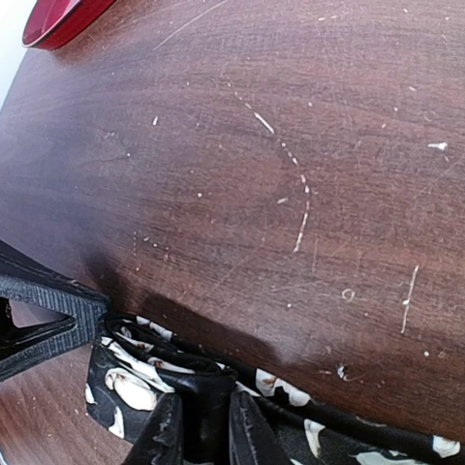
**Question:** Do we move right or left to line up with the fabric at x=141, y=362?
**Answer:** left

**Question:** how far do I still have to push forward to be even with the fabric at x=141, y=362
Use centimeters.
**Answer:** 0.9

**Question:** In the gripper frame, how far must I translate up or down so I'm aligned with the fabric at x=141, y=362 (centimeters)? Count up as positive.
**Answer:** 1.1

